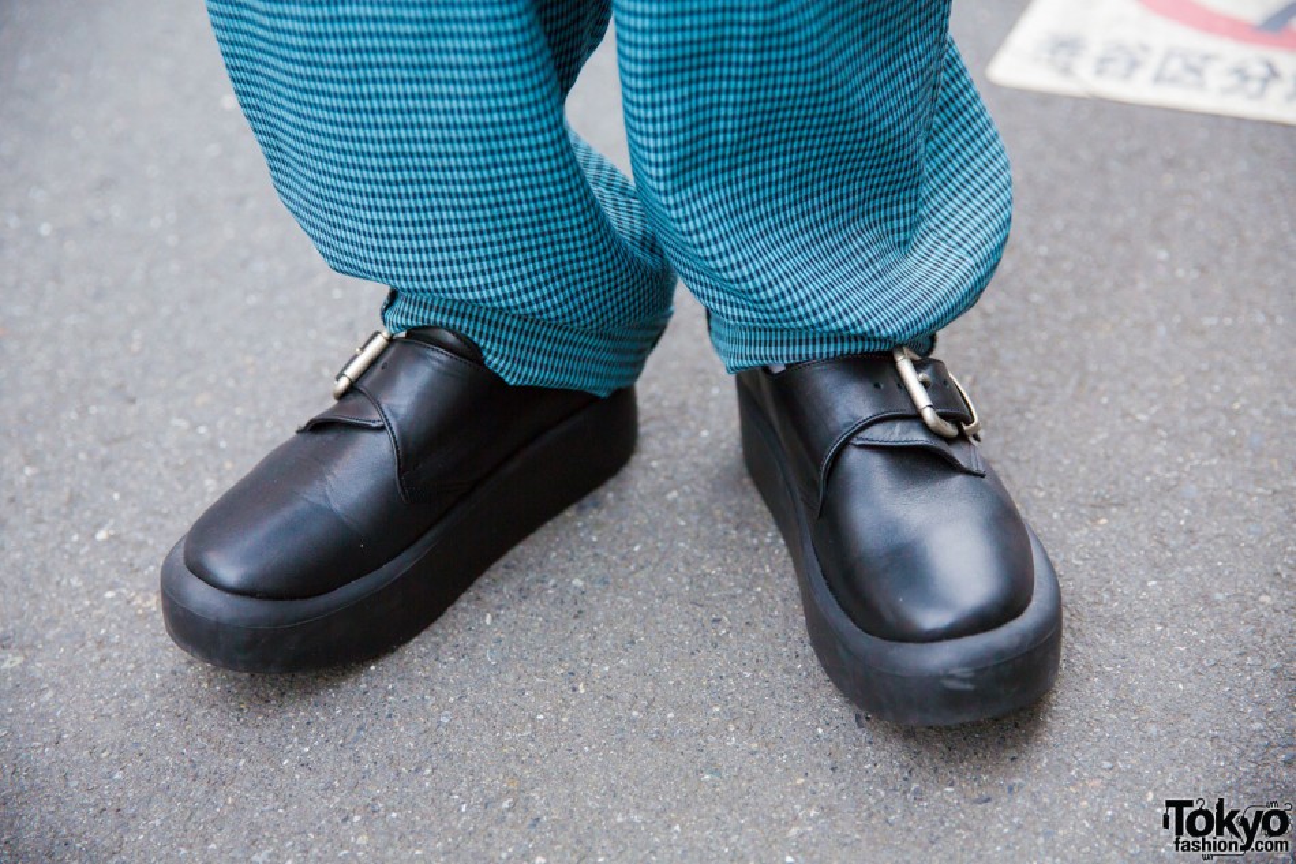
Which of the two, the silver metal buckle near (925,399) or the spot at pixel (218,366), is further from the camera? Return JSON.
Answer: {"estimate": "spot at pixel (218,366)"}
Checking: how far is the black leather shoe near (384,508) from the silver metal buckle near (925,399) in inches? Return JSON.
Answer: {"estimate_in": 11}
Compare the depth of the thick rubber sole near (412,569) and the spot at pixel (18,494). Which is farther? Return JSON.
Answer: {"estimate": "spot at pixel (18,494)"}
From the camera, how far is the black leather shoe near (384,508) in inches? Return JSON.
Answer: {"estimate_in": 34}
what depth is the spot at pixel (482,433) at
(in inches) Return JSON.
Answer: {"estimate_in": 35}
